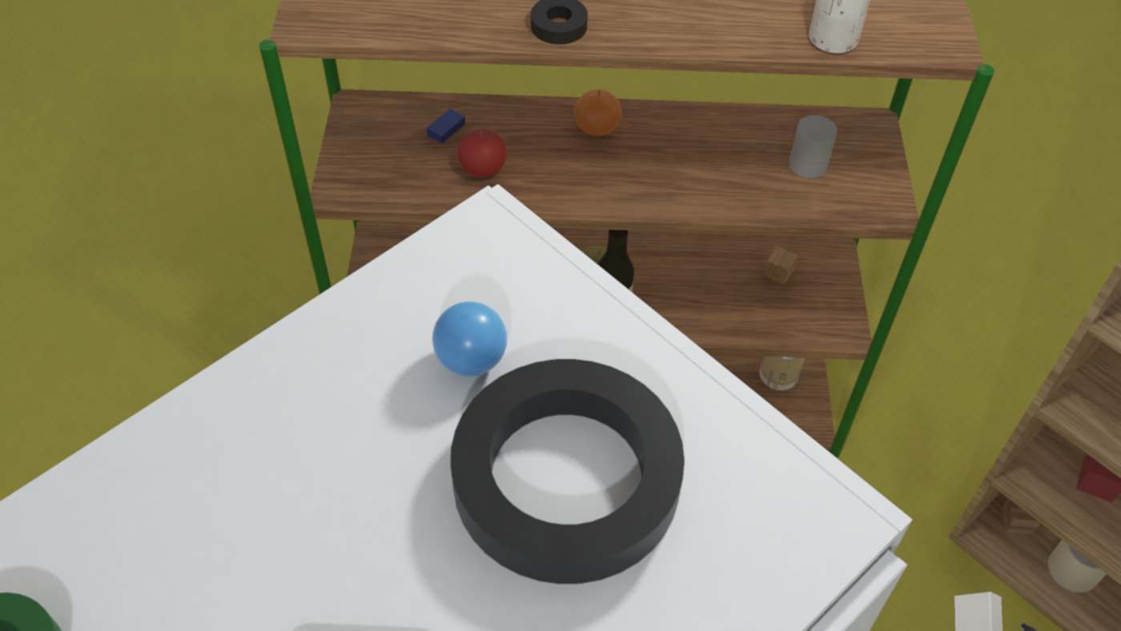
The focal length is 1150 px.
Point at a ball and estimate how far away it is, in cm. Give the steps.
Position in the image: (469, 338)
Endpoints: (443, 364), (496, 312)
Span in pixels = sqrt((496 - 443)^2 + (364 - 312)^2) = 74 px
True span: about 3.9 cm
Depth = focal length * true span / span in pixels = 1150 * 3.9 / 74 = 60.6 cm
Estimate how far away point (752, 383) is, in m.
2.207
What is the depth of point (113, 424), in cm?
215.2
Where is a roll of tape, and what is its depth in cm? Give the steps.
Position in the image: (569, 543)
Endpoints: (451, 471), (683, 471)
Span in pixels = 683 - 451 = 232 px
True span: about 11.2 cm
Depth = focal length * true span / span in pixels = 1150 * 11.2 / 232 = 55.5 cm
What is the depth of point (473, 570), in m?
0.551
